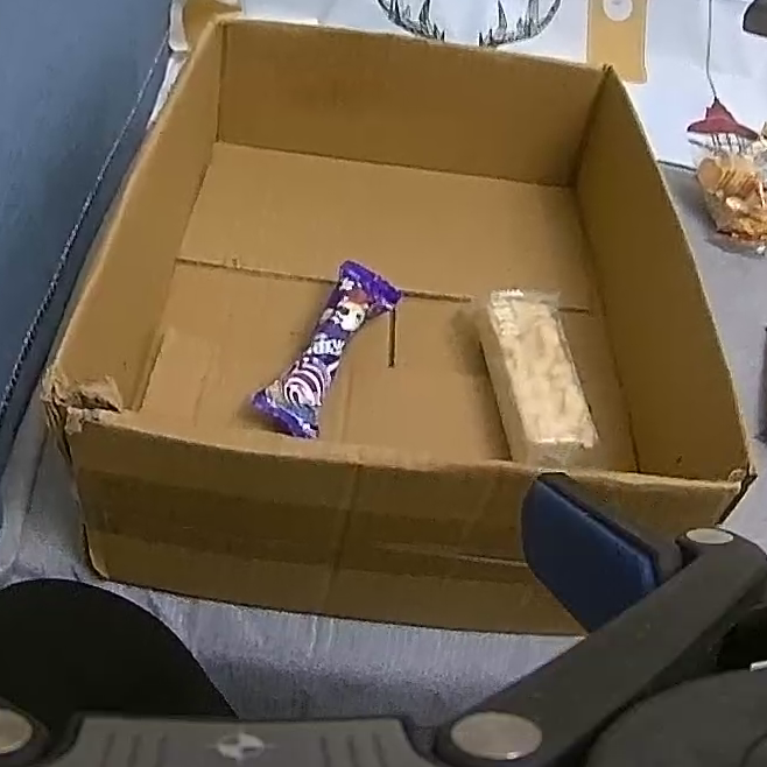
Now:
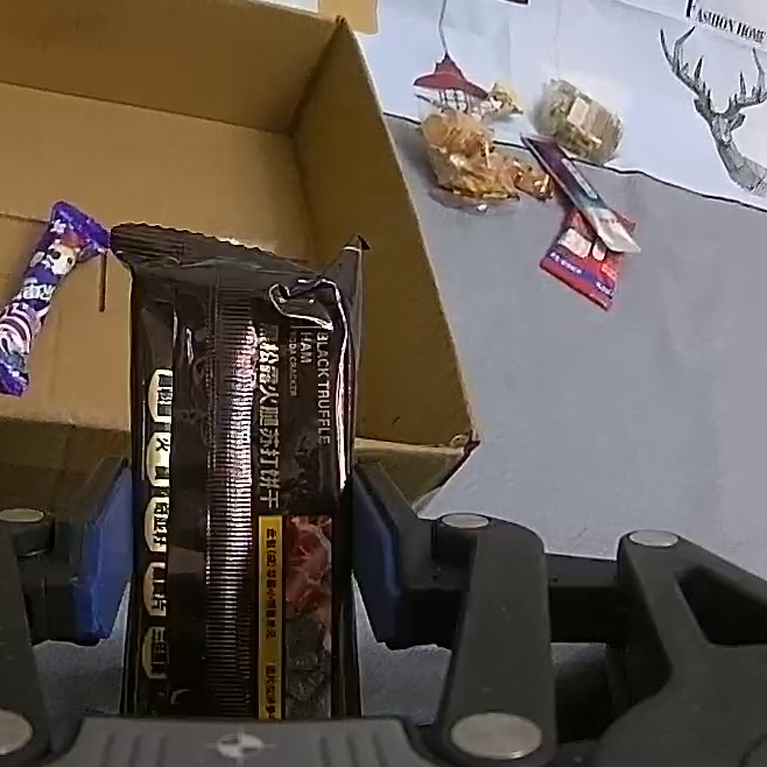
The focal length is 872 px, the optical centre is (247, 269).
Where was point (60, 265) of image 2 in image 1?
[348, 321]
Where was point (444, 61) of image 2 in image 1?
[714, 105]
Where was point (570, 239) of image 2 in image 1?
out of view
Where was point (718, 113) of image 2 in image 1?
out of view
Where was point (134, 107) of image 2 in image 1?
[415, 169]
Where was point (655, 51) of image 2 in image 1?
out of view
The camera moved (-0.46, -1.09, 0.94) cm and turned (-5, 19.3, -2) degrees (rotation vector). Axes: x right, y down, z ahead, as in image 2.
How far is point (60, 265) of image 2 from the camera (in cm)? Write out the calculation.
Same point in image 1: (348, 321)
Lens distortion: small
With the camera's turn undone = (348, 321) rotated by (5, -19.3, 2) degrees = (50, 243)
Disparity in y = 243 − 265 = -22 px
Pixels from centre = 243 − 269 = -26 px
Depth = (focal length × move down − pixels from centre × move ahead) / disparity = (872 × (-1.09) − (-26) × 0.94) / (-22) = (-950.48 − (-24.44)) / (-22) = -926.04 / (-22) = 42.1 cm
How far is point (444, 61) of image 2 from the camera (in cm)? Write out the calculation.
Same point in image 1: (714, 105)
Lens distortion: too large to triangulate
Depth by eye ≈ 75.7 cm
